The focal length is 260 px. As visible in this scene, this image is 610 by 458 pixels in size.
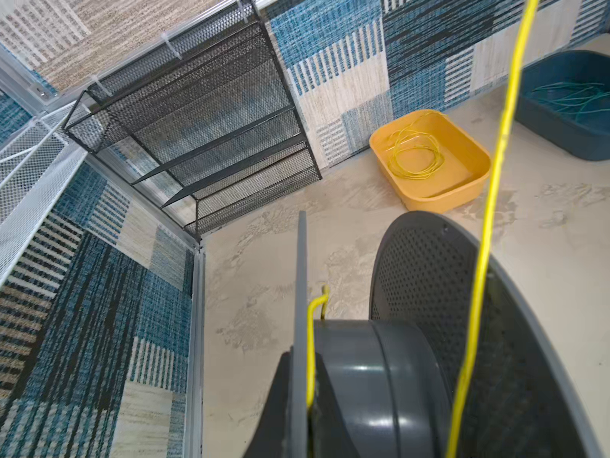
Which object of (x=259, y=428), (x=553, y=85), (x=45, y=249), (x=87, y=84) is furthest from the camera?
(x=553, y=85)

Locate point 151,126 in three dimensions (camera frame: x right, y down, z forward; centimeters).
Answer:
(-31.9, -19.9, 52.7)

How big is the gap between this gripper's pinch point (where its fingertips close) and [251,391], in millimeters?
416

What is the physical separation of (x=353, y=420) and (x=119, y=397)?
1.556 feet

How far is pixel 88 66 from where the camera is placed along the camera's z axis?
442 millimetres

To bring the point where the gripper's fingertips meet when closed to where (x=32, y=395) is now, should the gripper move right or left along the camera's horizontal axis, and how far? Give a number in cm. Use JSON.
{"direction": "left", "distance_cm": 33.0}

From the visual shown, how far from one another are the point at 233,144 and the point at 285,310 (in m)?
0.38

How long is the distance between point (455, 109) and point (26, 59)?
2.934 feet

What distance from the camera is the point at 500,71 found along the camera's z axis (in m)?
0.65

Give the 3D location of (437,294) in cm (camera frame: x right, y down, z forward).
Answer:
(6.0, 2.7, 11.6)

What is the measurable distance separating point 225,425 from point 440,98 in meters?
0.82

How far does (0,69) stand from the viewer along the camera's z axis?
0.40 metres

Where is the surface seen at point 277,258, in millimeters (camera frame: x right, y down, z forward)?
(-63, 61, 584)

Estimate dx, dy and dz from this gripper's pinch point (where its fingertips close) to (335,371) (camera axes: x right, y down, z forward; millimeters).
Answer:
(13, 6, 11)

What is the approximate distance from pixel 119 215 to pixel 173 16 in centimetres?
37.9

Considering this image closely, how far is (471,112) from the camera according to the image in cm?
61.8

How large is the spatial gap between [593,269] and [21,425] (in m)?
0.75

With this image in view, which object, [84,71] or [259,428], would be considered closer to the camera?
[259,428]

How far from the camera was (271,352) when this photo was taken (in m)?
0.47

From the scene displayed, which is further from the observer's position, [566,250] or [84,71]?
[84,71]

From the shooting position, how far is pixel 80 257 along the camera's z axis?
43.5cm

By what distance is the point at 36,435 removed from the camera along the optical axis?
0.30m

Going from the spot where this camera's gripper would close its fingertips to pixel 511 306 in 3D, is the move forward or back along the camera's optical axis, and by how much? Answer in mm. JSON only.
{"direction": "back", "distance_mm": 17}

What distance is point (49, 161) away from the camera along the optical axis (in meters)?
0.39

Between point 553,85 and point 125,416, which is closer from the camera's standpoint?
point 125,416

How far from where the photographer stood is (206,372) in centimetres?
49.2

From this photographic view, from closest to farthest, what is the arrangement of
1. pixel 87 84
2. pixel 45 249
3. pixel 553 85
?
pixel 45 249 → pixel 87 84 → pixel 553 85
